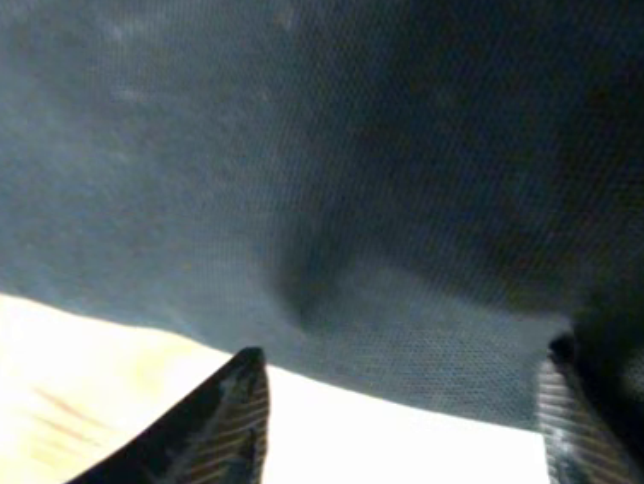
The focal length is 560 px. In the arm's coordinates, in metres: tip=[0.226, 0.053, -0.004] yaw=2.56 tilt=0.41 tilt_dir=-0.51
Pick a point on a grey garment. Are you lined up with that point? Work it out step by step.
Grey garment: pixel (354, 125)
Going straight down, the gripper lands at: (431, 344)
Error right in the image ≈ -0.017 m
Error up in the image ≈ 0.040 m
Image right, in the arm's axes = (cos(yaw), sin(yaw)) = (cos(2.56), sin(2.56)) = (-0.836, 0.549)
Image up, in the arm's axes = (-sin(yaw), cos(yaw)) = (-0.549, -0.836)
Move = error right × image right + error up × image up = -0.017 × (-0.836, 0.549) + 0.040 × (-0.549, -0.836) = (-0.008, -0.043) m
New position = tip + move = (0.226, 0.053) + (-0.008, -0.043) = (0.218, 0.010) m
Distance to move = √((-0.008)² + (-0.043)²) = 0.044 m
Lined up (within 0.02 m)? 0.044 ≥ 0.02, so no
